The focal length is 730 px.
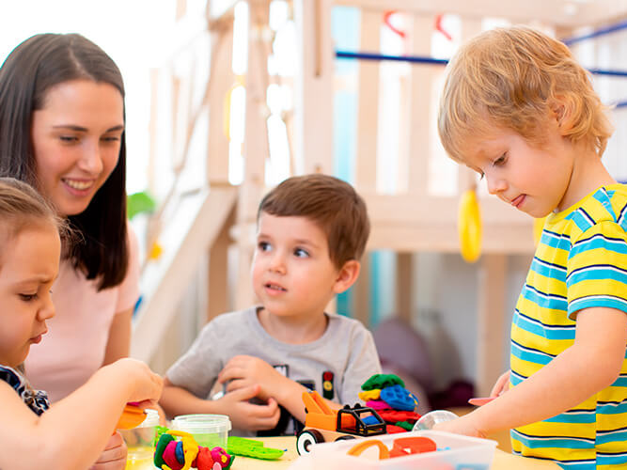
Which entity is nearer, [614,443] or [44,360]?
[614,443]

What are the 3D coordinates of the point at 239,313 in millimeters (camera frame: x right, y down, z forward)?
(-129, 136, 1263)

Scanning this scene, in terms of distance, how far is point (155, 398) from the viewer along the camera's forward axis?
76 cm

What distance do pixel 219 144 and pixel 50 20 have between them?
1.18m

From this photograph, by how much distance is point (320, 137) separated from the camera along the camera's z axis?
1.83 meters

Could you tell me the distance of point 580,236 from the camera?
0.80 meters

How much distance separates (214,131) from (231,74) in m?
0.23

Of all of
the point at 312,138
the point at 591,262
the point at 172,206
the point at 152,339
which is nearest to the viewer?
the point at 591,262

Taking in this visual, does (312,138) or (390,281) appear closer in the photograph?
(312,138)

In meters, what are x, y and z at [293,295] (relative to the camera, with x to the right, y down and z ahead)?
(-0.03, 0.10, 1.21)

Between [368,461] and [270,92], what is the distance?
168 centimetres

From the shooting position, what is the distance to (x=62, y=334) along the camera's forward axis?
1281 millimetres

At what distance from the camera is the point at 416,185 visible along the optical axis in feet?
7.41

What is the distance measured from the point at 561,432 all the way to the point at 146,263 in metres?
1.98

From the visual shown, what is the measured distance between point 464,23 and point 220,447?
1920mm

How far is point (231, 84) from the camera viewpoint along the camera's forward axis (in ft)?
8.43

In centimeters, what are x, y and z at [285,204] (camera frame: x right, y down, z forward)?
(-5, -5, 123)

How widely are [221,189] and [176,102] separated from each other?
76 centimetres

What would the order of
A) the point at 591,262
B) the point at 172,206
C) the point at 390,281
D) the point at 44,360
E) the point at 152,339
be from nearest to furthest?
the point at 591,262, the point at 44,360, the point at 152,339, the point at 172,206, the point at 390,281

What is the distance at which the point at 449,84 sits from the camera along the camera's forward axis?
0.88 meters

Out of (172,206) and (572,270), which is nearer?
(572,270)

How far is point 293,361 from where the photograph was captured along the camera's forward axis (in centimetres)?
120

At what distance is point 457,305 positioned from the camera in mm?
3211
